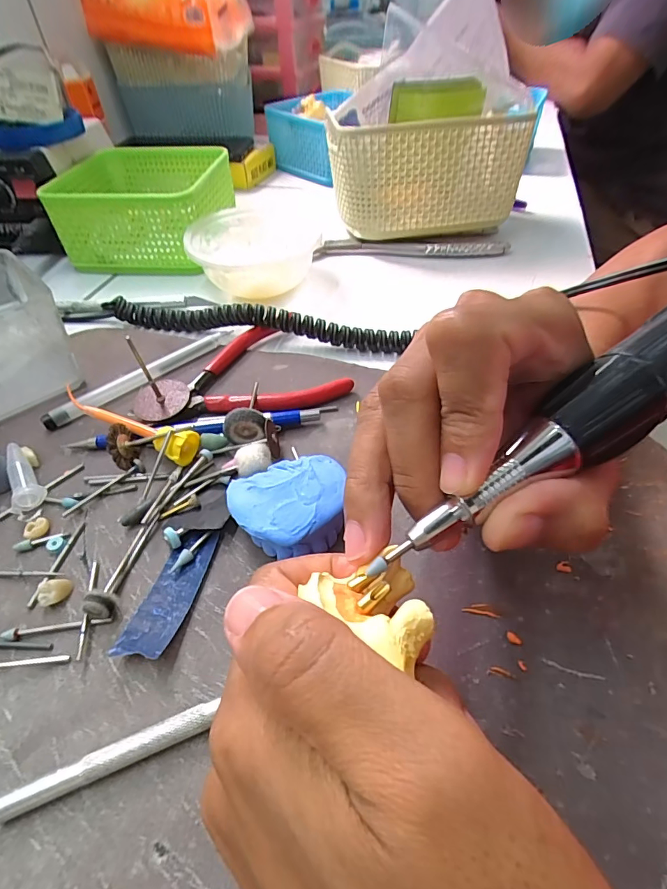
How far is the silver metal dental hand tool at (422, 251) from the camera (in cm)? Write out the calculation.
Opposite edges: (316, 249), (509, 248)
Physical span across the view ~ 17.5 cm
Span in pixels = sqrt((509 - 316)**2 + (249 - 248)**2) = 193 px
Focal length ~ 450 px
Distance from the camera = focal length * physical span / span in pixels = 450 * 17.5 / 193 = 40.8 cm
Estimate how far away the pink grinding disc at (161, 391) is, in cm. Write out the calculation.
Opposite edges: (126, 341), (190, 396)
Physical span across the view ~ 4.6 cm
Span in pixels = sqrt((190 - 126)**2 + (396 - 341)**2) = 84 px
Distance from the camera = focal length * physical span / span in pixels = 450 * 4.6 / 84 = 24.6 cm
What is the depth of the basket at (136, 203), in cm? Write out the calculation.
Opposite edges: (39, 199), (235, 199)
Physical span across the view ~ 18.0 cm
Span in pixels = 235 - 39 = 196 px
Distance from the camera = focal length * physical span / span in pixels = 450 * 18.0 / 196 = 41.3 cm
